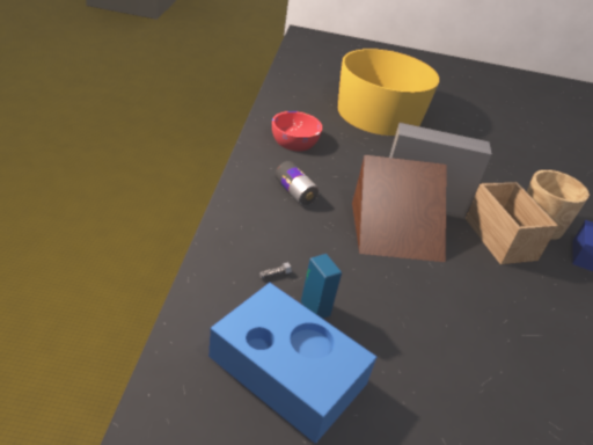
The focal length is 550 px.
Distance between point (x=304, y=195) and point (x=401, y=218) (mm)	103 mm
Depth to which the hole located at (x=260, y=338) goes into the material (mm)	14 mm
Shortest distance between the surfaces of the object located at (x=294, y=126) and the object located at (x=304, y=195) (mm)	52 mm
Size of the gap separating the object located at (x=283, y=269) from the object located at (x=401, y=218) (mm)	79 mm
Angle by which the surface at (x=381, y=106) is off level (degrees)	85 deg
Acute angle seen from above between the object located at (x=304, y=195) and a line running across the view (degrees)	57 deg
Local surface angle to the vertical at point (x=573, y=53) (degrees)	0 deg
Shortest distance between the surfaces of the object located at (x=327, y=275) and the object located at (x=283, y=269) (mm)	32 mm
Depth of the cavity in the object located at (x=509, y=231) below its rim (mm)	45 mm
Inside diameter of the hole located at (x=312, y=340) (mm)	33 mm
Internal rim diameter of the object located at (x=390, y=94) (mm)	128 mm
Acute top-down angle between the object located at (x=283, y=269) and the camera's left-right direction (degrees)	27 deg
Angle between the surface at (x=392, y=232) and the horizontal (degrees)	37 deg
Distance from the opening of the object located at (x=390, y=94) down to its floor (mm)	65 mm
